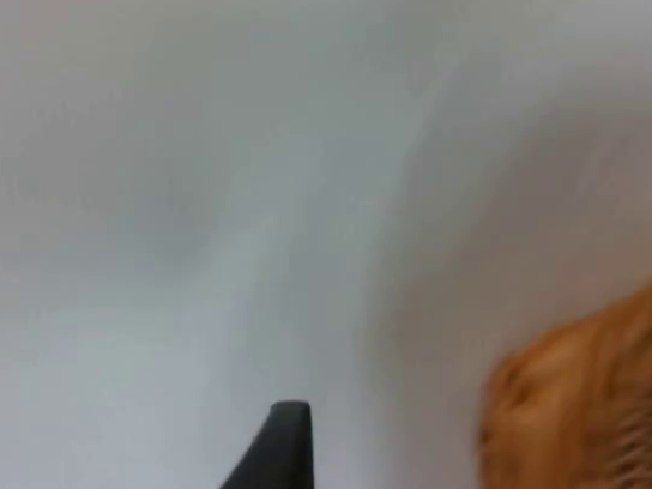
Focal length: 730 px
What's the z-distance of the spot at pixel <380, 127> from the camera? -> roughly 17.6 centimetres
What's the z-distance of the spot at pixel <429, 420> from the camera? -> roughly 20.0 centimetres
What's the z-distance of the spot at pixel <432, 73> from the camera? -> roughly 17.7 centimetres
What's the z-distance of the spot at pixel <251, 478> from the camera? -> roughly 12.5 centimetres
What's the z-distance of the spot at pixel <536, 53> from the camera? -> roughly 18.6 centimetres
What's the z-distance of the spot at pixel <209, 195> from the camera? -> roughly 16.6 centimetres
